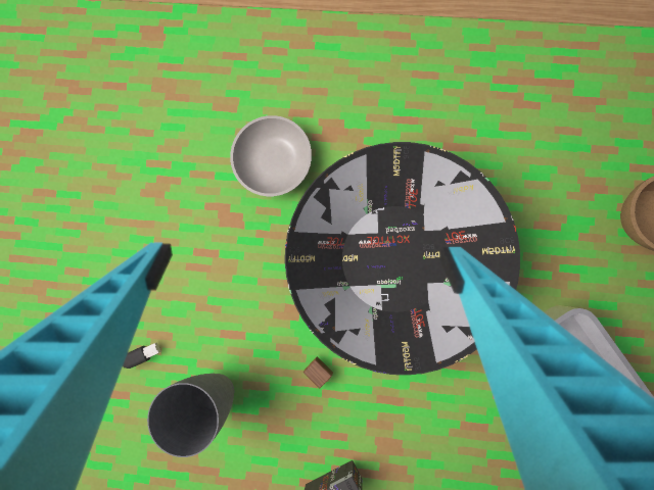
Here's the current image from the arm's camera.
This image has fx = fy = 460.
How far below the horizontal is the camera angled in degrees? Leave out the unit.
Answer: 85
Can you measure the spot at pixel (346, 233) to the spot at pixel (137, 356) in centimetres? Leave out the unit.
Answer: 27.0
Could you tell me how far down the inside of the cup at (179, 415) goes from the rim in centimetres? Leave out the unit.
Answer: 9.9
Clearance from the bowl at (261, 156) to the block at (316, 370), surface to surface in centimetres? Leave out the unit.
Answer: 18.1
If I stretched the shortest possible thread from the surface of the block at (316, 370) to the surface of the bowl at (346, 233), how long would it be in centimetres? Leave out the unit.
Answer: 5.3
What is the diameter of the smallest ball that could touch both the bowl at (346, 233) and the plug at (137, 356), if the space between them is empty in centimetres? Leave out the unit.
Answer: 18.2
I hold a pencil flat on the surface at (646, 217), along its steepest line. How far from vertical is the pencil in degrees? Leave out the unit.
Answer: 90
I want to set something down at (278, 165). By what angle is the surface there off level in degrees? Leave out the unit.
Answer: 0
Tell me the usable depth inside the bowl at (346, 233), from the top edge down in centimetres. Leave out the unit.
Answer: 6.4
